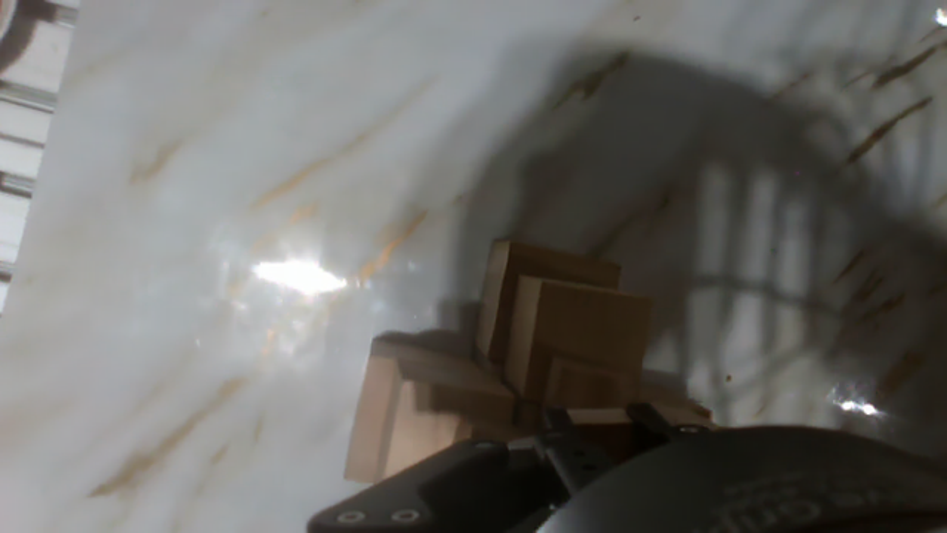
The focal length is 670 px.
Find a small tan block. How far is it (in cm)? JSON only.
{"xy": [580, 323], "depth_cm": 27.7}
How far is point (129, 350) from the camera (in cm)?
35.6
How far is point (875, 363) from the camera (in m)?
0.420
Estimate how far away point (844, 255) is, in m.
0.413
